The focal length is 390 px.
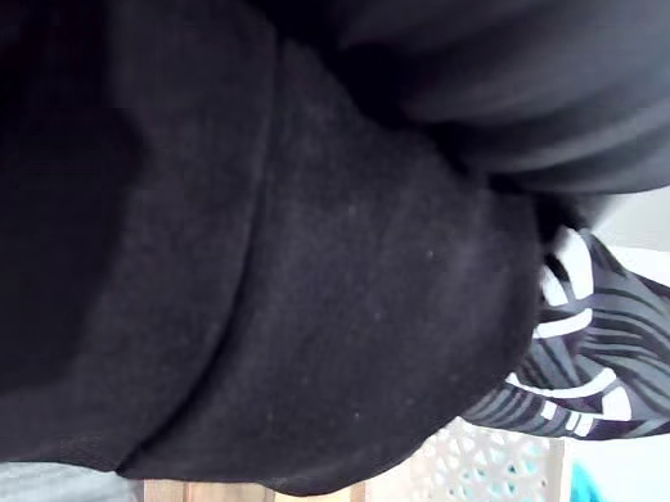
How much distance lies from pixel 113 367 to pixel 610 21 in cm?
7.7

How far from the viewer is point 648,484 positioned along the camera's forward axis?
1.137 ft

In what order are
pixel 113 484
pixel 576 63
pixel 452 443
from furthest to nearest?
pixel 113 484, pixel 452 443, pixel 576 63

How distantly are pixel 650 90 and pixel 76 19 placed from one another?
73 millimetres

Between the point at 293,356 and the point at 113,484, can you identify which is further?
the point at 113,484

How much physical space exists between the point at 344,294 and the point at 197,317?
0.89 inches

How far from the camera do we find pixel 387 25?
1.99 inches

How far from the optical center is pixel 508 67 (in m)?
0.05

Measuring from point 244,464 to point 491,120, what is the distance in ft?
0.24

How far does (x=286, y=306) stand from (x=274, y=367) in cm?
1.1

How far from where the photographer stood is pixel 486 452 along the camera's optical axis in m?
0.24

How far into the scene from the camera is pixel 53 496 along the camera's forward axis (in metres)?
0.57

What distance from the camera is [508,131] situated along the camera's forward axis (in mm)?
60

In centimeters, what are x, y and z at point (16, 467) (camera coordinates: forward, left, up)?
(54.6, 43.3, -29.7)

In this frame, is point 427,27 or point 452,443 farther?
point 452,443

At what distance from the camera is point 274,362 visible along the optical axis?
0.06m

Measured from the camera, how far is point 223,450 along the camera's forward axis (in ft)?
0.23

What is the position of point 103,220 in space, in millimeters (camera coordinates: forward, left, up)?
(50, 28, 4)

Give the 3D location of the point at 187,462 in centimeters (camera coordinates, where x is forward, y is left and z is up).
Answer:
(6.9, 2.6, -3.7)

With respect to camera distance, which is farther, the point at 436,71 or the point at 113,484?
the point at 113,484

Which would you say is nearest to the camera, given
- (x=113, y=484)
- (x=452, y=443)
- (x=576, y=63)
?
(x=576, y=63)

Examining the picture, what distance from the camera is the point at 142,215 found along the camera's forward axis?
5.1cm
